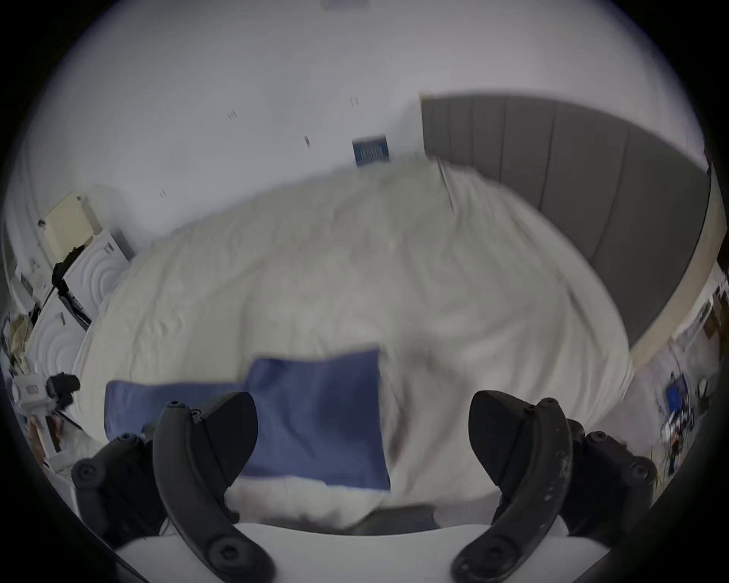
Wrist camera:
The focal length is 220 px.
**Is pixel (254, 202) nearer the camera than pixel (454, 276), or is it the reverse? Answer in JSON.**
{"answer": "pixel (454, 276)"}

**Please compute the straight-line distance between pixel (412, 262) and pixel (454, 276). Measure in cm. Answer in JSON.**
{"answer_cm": 7.9}

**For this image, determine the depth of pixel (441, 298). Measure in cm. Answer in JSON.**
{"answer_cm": 31.8}

